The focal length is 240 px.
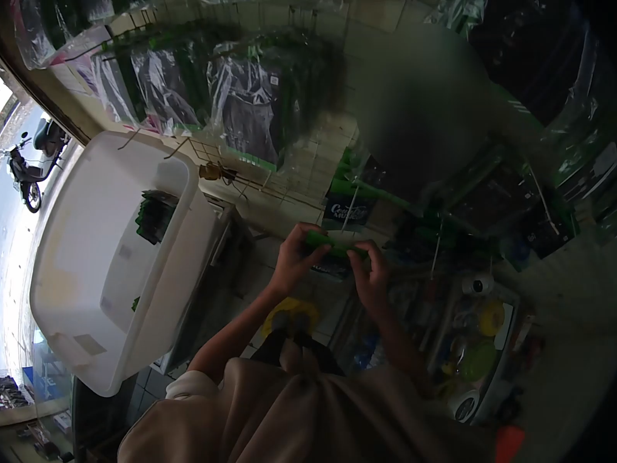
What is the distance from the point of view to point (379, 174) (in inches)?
12.38

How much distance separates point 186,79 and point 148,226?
2.303 ft

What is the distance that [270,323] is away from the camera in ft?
4.019

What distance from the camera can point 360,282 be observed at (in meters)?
0.357

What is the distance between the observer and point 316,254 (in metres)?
0.358

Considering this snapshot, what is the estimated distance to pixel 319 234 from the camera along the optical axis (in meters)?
0.352

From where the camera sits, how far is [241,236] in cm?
118.0

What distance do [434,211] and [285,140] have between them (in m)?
0.278

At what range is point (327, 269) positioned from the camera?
0.428m

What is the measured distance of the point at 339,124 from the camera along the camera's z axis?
1.398ft

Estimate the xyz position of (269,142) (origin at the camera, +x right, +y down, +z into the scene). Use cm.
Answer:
(-4.8, -11.2, 28.2)

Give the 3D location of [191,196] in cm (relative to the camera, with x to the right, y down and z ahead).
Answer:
(-26.0, -7.7, 48.0)

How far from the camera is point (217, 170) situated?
32.02 inches

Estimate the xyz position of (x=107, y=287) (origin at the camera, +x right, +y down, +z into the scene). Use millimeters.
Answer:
(-845, 253, 720)

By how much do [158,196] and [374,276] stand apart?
2.770 ft
